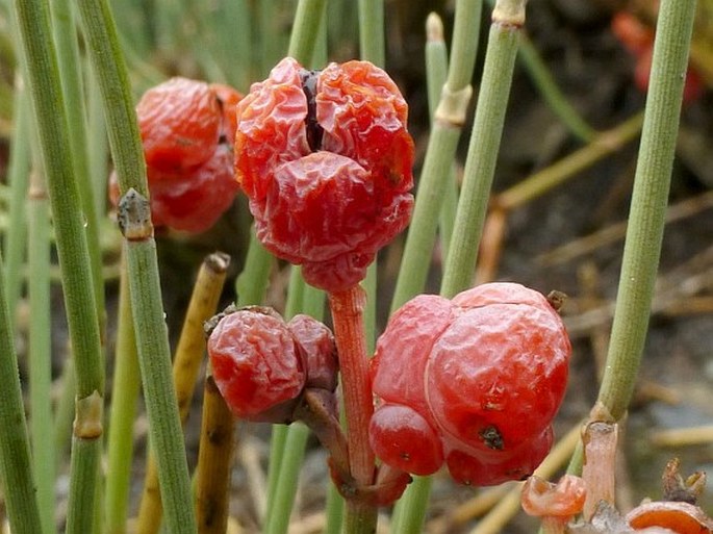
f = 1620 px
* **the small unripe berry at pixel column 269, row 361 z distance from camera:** 0.06 meters
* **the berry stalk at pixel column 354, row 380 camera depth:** 0.06 meters
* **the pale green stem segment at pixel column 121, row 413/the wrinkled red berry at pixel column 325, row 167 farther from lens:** the pale green stem segment
